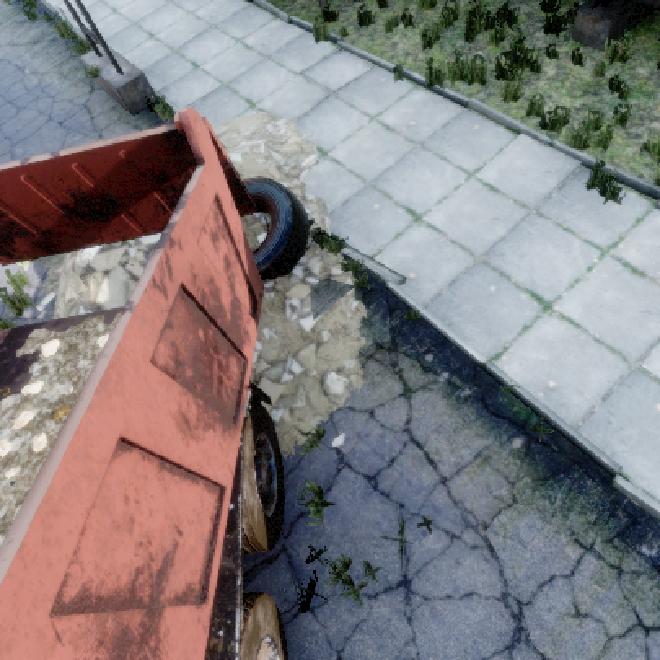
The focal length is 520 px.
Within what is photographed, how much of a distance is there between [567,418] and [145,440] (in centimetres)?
425

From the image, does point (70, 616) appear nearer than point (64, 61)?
Yes

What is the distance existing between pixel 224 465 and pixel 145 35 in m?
11.0

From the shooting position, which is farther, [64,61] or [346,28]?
[64,61]

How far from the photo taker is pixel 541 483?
5013 millimetres

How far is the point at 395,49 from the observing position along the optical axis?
8721 millimetres

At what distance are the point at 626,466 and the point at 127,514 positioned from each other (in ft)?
14.7

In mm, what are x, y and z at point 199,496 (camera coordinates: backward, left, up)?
(-2998, 726, -907)

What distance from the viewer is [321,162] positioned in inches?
303

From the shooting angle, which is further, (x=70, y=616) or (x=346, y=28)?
(x=346, y=28)

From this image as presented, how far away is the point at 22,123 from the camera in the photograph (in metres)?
9.98

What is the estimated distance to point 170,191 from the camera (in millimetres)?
4935

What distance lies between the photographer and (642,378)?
5.27m

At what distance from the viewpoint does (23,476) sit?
3703mm

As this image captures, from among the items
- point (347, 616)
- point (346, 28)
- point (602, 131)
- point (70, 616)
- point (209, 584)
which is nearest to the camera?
point (70, 616)

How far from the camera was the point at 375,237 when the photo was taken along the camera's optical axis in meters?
6.80

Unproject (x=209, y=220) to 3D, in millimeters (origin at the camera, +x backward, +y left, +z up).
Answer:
(-3860, 910, 837)

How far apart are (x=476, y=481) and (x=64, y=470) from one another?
13.5ft

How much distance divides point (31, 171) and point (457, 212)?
486cm

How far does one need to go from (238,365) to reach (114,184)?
2214 mm

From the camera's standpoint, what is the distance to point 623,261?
5916mm

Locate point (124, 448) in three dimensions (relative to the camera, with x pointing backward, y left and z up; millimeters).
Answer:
(-2310, 890, -502)

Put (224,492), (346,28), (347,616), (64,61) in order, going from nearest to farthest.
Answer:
(224,492)
(347,616)
(346,28)
(64,61)
